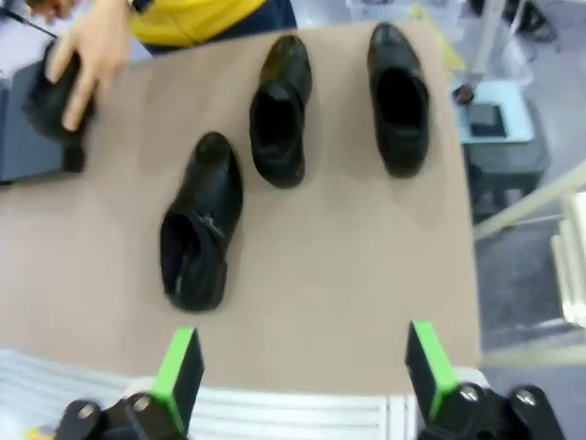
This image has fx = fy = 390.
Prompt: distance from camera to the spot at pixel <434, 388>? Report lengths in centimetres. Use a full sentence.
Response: Measured from the camera, the spot at pixel <434, 388> is 10.0 cm away.

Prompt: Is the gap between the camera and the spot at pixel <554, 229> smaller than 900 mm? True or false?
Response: False.

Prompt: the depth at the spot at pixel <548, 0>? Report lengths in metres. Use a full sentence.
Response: The estimated depth of the spot at pixel <548, 0> from the camera is 1.515 m.

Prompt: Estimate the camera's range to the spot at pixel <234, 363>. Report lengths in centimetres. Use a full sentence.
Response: The spot at pixel <234, 363> has a depth from the camera of 51.7 cm.

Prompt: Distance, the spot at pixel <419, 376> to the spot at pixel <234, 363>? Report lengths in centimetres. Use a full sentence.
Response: Taking depth into account, the spot at pixel <419, 376> and the spot at pixel <234, 363> are 44.5 cm apart.

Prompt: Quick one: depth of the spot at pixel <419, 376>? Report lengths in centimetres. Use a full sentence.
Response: The range from the camera to the spot at pixel <419, 376> is 11.6 cm.

